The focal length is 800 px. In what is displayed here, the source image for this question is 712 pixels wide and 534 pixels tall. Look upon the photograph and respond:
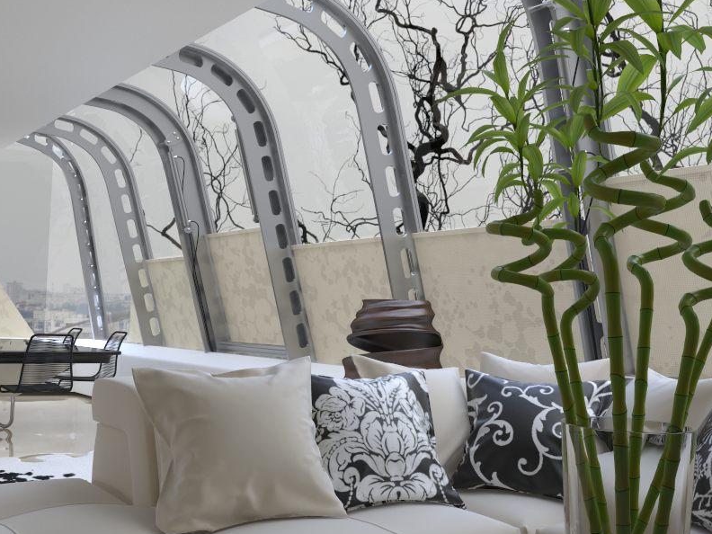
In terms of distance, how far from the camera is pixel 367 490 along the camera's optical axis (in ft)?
8.40

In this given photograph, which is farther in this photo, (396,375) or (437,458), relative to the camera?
(396,375)

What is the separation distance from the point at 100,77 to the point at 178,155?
1811 millimetres

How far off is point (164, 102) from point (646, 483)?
23.6 ft

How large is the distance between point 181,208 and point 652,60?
6802 millimetres

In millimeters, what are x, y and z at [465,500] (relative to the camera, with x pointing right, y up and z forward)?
(387, -827, 2815)

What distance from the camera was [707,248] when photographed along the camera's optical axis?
4.00 feet

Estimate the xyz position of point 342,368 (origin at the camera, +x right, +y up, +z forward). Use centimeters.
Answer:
(-10, -80, 631)

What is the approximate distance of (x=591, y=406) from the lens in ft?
9.82

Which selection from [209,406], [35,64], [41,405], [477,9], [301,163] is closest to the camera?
[209,406]

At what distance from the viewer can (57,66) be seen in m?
5.90

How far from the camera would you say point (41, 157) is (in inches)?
397

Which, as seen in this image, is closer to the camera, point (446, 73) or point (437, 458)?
point (437, 458)

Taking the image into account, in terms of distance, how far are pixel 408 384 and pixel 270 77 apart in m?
4.19

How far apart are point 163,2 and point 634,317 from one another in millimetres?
3232

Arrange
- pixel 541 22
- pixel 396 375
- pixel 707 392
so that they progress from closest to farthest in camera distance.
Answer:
1. pixel 707 392
2. pixel 396 375
3. pixel 541 22

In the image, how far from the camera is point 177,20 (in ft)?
16.1

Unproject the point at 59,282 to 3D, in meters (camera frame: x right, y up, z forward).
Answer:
(-3.99, -0.21, 10.65)

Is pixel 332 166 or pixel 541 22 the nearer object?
pixel 541 22

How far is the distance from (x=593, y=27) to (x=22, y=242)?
1031cm

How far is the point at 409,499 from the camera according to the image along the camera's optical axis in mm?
2596

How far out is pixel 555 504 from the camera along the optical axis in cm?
276

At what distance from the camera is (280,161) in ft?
22.5
